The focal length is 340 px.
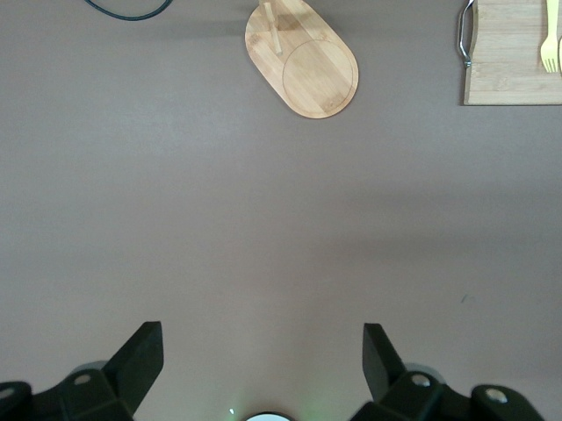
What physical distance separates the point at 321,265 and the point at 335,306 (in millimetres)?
88

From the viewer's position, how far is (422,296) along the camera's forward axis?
0.65 m

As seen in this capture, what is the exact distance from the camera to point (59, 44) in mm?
584

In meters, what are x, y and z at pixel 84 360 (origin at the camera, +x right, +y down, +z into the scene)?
(-0.407, 0.300, 0.690)

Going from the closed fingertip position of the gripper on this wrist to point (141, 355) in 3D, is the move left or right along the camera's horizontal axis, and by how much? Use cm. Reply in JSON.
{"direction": "left", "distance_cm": 4.4}

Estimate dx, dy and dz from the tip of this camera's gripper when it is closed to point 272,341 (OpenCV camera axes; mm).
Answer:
(-12, 191, 510)

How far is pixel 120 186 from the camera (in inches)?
24.61

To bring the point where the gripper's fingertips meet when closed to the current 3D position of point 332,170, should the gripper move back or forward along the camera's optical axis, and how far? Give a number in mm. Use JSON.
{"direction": "forward", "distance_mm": 449}

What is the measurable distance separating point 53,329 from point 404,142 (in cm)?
77.1

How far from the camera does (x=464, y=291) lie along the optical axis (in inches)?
25.55

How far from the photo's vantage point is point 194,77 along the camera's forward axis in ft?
1.93

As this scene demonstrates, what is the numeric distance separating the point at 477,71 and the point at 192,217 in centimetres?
55.4

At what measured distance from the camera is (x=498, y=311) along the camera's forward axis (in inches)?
25.78

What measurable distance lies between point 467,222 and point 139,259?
62.1 cm

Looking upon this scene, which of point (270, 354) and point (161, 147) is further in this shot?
point (270, 354)

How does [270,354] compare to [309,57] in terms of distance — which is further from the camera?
[270,354]

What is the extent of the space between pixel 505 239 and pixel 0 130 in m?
0.95

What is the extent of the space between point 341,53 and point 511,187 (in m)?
0.39

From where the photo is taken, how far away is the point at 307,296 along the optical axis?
2.153 ft

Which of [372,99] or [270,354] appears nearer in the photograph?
[372,99]

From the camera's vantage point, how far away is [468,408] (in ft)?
0.32

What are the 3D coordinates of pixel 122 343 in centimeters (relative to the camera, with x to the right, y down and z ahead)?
(-32.5, 26.1, 68.2)

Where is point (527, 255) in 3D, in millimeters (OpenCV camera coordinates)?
(458, 78, 634)

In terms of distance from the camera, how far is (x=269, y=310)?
663 mm

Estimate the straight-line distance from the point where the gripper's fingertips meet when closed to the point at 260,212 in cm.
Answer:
47.1
